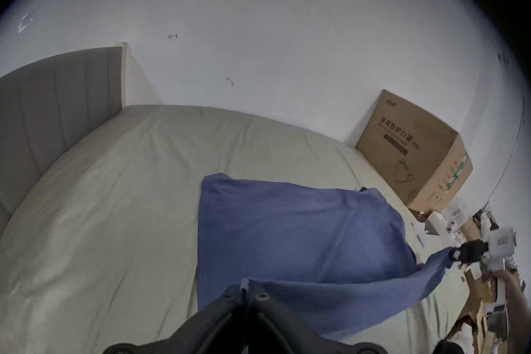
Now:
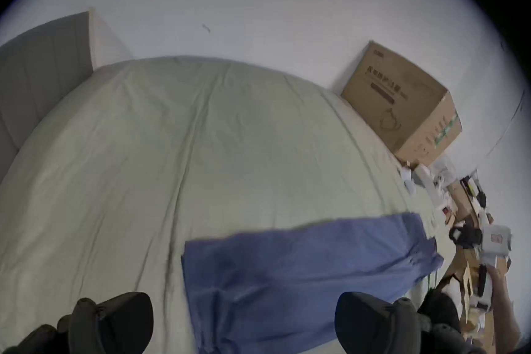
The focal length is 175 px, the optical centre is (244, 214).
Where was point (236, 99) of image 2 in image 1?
[256, 161]
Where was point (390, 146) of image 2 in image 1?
[403, 199]
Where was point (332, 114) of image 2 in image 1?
[347, 173]
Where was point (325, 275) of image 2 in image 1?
hidden
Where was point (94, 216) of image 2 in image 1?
[116, 273]
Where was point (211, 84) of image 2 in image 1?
[233, 143]
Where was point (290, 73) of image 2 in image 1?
[307, 128]
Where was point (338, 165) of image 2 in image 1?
[351, 231]
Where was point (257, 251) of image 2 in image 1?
hidden
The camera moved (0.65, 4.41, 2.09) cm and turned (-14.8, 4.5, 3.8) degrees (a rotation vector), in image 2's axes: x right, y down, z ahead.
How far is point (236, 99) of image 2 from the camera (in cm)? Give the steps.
Same point in image 1: (256, 161)
Lens distortion: too large to triangulate
Estimated depth ≈ 41.9 cm
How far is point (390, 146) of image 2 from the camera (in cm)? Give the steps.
Same point in image 1: (403, 199)
Lens distortion: too large to triangulate
Estimated depth ≈ 64.9 cm
